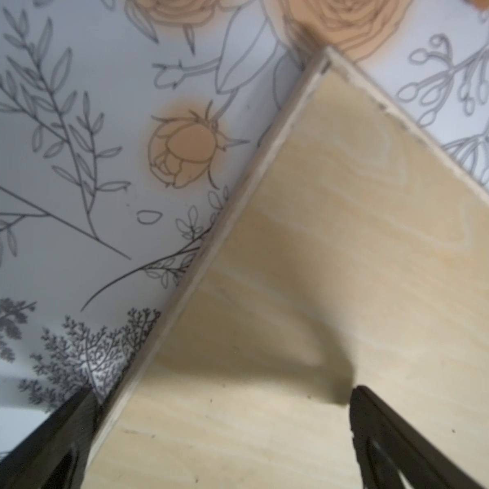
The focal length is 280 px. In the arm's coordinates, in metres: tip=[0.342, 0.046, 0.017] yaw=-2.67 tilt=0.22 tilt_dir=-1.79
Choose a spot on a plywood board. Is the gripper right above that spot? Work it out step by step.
Plywood board: pixel (366, 274)
Going straight down, the gripper lands at: (218, 390)
Gap right in the image ≈ 0.051 m
Gap up in the image ≈ 0.039 m
Image right, in the arm's axes = (cos(yaw), sin(yaw)) = (cos(-2.67), sin(-2.67)) = (-0.891, -0.454)
Image up, in the arm's axes = (-sin(yaw), cos(yaw)) = (0.454, -0.891)
Move = gap right × image right + gap up × image up = 0.051 × (-0.891, -0.454) + 0.039 × (0.454, -0.891) = (-0.028, -0.058) m
Goal = tip + move = (0.342, 0.046) + (-0.028, -0.058) = (0.314, -0.012) m
Distance to move = √((-0.028)² + (-0.058)²) = 0.064 m
Lined up (within 0.02 m)? 0.064 ≥ 0.02, so no
